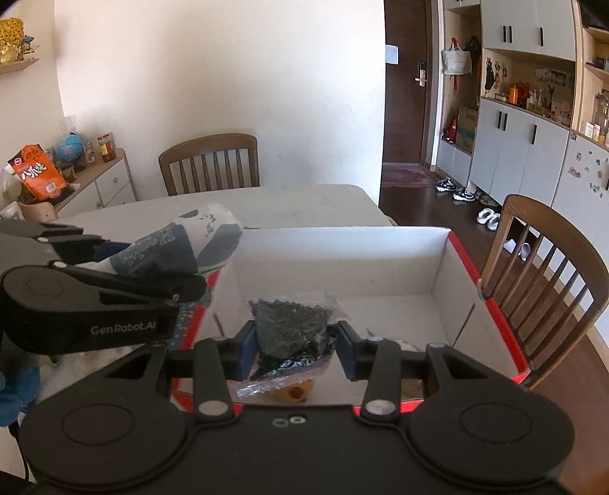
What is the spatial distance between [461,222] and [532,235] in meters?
0.612

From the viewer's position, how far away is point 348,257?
1.119 ft

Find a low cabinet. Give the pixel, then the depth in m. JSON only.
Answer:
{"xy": [95, 183], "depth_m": 0.931}

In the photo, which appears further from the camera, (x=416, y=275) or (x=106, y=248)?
(x=416, y=275)

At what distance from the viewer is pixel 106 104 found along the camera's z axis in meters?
0.986

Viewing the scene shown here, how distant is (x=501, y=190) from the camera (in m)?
1.759

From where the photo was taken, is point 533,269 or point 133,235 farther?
point 533,269

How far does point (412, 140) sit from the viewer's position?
276.4cm

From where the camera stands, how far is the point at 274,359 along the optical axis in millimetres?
117

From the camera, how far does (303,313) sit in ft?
0.420

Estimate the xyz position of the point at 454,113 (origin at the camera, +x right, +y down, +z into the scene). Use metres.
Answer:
(1.602, -1.503, 2.295)

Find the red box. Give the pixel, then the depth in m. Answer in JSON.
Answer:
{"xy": [495, 316], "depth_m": 0.209}

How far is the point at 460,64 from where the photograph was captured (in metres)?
1.927

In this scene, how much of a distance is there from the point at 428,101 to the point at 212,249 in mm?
3199

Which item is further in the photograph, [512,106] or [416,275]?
[512,106]

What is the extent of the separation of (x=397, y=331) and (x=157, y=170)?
4.411 ft

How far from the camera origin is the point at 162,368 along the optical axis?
72 millimetres

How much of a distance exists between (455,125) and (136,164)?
2666mm

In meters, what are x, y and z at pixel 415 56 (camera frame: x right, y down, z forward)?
(1.206, -2.089, 2.176)
